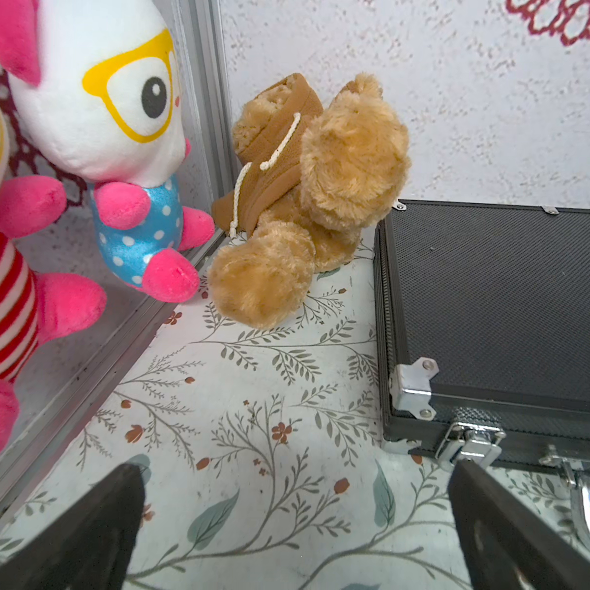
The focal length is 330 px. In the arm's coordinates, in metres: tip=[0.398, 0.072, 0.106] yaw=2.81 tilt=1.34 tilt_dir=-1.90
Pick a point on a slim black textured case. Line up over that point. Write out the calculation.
Slim black textured case: at (585, 320)
Where the gripper would land: (313, 571)
Error right in the image ≈ 0.166 m
Error up in the image ≈ 0.099 m
Image right, in the arm's axes = (cos(yaw), sin(yaw)) = (cos(2.81), sin(2.81)) = (-0.946, 0.326)
Image up, in the arm's axes = (-sin(yaw), cos(yaw)) = (-0.326, -0.946)
Move = error right × image right + error up × image up = 0.166 × (-0.946, 0.326) + 0.099 × (-0.326, -0.946) = (-0.189, -0.040) m
New position = tip + move = (0.398, 0.072) + (-0.189, -0.040) = (0.209, 0.032) m
Length of the move = √((-0.189)² + (-0.040)²) = 0.193 m
Already lined up (within 0.02 m)? 0.193 ≥ 0.02, so no
